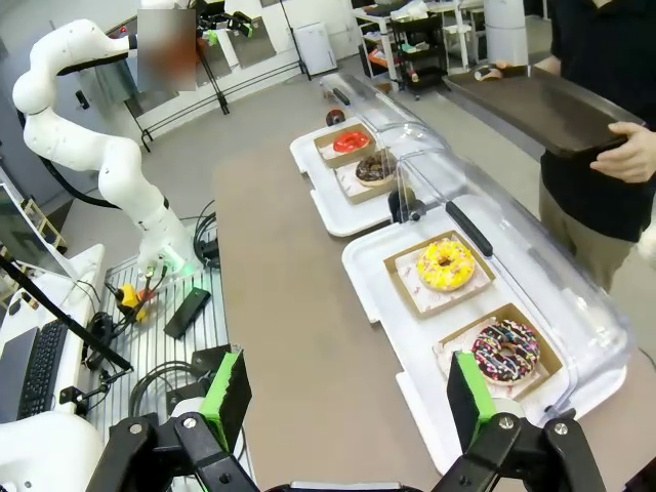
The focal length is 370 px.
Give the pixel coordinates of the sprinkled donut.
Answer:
(504, 352)

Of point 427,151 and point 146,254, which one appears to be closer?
point 427,151

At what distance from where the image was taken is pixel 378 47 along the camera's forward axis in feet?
10.856

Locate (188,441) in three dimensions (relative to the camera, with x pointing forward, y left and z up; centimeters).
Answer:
(8.6, 3.8, -5.0)

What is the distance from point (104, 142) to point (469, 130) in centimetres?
228.3

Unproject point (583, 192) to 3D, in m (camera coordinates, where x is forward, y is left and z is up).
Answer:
(0.610, -0.509, 0.125)

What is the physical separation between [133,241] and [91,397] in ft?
6.726

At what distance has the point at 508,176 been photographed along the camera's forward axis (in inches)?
76.67

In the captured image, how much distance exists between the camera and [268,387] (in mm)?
564

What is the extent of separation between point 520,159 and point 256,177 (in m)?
1.767

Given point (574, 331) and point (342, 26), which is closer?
point (574, 331)

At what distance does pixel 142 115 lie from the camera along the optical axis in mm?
3766

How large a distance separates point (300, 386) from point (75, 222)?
376.3 cm

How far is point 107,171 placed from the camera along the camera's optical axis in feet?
2.608

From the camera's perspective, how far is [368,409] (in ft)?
1.644

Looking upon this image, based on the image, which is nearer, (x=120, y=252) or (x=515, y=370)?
(x=515, y=370)

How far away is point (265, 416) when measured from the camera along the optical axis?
0.532 metres

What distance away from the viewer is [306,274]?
0.706 metres
